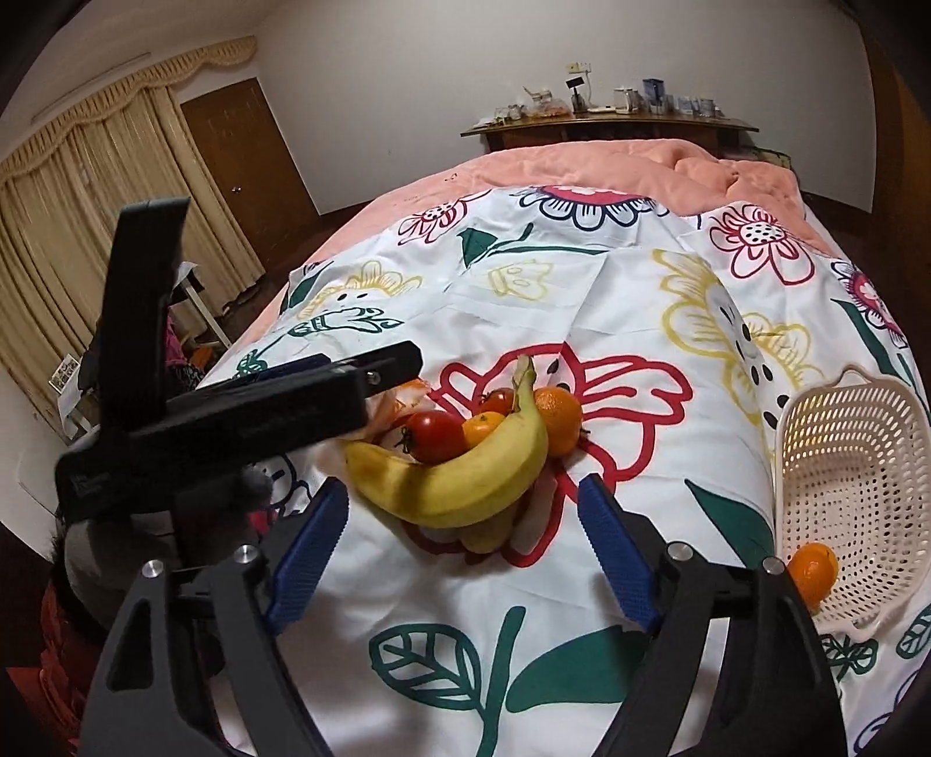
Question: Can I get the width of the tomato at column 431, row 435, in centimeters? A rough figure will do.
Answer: Approx. 3 cm

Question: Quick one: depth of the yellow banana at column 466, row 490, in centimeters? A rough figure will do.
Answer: Approx. 15 cm

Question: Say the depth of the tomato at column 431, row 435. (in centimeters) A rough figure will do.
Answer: Approx. 17 cm

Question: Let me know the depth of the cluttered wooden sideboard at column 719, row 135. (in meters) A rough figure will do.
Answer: Approx. 1.35 m

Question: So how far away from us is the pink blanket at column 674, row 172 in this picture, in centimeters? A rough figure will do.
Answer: Approx. 57 cm

